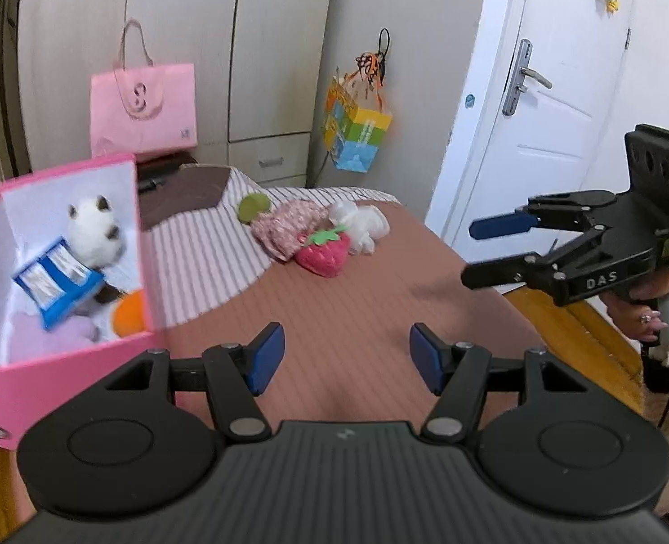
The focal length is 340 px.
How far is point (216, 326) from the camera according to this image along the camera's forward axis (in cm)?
30.3

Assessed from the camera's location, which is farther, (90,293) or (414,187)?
(414,187)

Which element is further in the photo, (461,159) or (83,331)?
(461,159)

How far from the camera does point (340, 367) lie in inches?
11.50

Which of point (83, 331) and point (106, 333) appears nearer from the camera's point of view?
point (83, 331)

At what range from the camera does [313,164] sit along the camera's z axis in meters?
1.324

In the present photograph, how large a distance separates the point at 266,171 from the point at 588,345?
1601 mm

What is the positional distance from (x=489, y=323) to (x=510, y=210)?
2.572 feet

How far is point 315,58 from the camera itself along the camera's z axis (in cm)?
101.3

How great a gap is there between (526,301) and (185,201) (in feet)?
4.740

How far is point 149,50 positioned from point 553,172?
1.373 m

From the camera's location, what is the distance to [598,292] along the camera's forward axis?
14.3 cm

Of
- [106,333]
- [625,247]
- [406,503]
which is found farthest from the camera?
[106,333]

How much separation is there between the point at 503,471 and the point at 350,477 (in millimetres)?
26

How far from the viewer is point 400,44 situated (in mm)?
736

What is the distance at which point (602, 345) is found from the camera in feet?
3.916

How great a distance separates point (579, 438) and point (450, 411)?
0.099ft

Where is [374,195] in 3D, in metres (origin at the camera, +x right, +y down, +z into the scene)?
(0.069, -0.132, 0.568)

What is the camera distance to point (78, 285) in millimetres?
243

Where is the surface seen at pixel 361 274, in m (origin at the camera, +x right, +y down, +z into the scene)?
(0.032, 0.003, 0.398)

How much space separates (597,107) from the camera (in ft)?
2.809

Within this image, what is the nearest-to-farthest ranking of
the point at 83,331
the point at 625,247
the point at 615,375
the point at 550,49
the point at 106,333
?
1. the point at 625,247
2. the point at 83,331
3. the point at 106,333
4. the point at 550,49
5. the point at 615,375

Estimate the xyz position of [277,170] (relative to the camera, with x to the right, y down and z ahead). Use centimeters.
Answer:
(-22.3, -39.0, 123.9)
